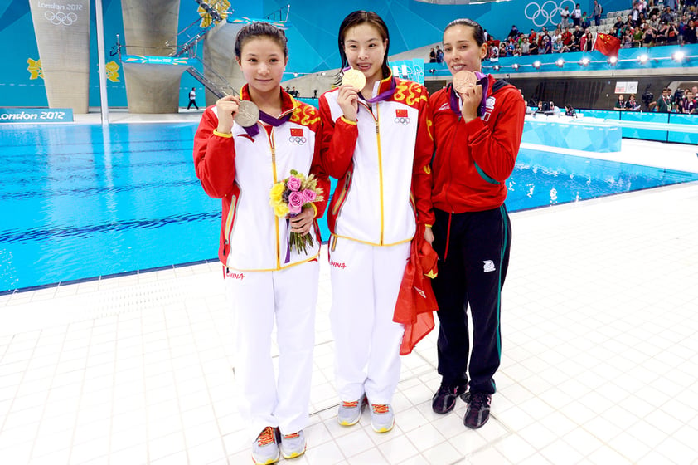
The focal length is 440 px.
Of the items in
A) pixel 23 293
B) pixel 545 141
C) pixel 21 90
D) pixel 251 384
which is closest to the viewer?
pixel 251 384

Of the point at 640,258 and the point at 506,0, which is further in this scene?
the point at 506,0

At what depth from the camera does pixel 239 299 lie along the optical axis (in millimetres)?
1533

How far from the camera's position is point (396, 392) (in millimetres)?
2023

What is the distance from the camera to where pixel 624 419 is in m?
1.82

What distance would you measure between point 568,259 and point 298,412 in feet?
9.22

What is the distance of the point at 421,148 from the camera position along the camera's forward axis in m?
1.69

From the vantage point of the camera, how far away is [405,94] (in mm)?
1649

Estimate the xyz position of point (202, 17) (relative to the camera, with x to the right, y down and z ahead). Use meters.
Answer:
(-6.62, -9.73, 19.89)

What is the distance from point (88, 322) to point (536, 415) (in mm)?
2445

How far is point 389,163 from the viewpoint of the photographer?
64.2 inches

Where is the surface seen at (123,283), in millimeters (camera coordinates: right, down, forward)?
(-1617, 365, 3148)

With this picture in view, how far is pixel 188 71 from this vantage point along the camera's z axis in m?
19.0

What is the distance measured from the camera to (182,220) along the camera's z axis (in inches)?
212

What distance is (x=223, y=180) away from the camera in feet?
4.62

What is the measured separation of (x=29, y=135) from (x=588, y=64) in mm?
17557

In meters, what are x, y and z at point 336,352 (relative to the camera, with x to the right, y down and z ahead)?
(-0.05, 0.48, 1.77)

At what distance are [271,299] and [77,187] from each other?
648 centimetres

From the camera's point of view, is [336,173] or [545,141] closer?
[336,173]

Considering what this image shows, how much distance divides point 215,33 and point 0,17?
837 centimetres

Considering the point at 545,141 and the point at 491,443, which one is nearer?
the point at 491,443

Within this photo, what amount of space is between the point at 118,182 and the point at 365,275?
6.74 meters

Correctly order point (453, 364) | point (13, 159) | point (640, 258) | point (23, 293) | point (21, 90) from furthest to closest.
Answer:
point (21, 90) → point (13, 159) → point (640, 258) → point (23, 293) → point (453, 364)
